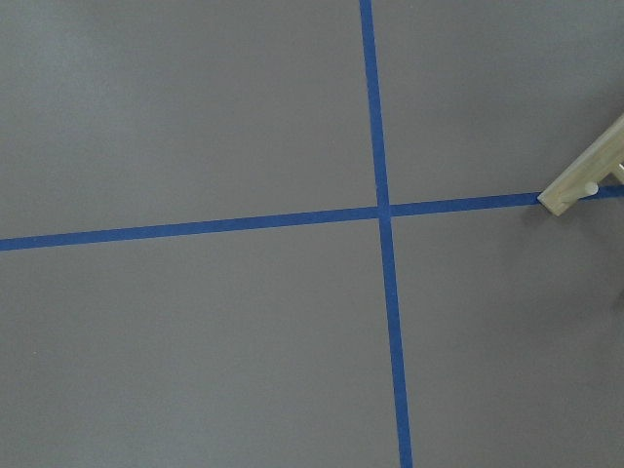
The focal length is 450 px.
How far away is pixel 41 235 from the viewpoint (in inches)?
15.69

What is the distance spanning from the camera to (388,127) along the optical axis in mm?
384

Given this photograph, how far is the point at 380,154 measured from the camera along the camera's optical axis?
383 mm

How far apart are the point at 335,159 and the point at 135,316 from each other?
0.219 m

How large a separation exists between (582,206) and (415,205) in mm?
135

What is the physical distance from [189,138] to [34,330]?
0.710 feet

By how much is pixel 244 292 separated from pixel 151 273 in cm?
8.2

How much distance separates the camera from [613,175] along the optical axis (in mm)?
369

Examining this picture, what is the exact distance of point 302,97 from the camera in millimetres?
389

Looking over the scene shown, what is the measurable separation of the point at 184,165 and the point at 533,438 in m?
0.370

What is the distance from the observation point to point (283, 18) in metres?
0.391

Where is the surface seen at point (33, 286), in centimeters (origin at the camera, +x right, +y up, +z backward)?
(-24.5, -4.4, -39.7)

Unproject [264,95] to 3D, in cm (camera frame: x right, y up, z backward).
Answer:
(-4.1, 12.2, -39.1)

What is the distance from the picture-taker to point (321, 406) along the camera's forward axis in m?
0.379

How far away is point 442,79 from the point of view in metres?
0.381

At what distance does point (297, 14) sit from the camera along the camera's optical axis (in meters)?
0.391

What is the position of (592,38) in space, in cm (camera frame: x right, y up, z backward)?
(23.3, 16.5, -37.5)

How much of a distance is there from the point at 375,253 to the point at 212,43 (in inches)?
9.09
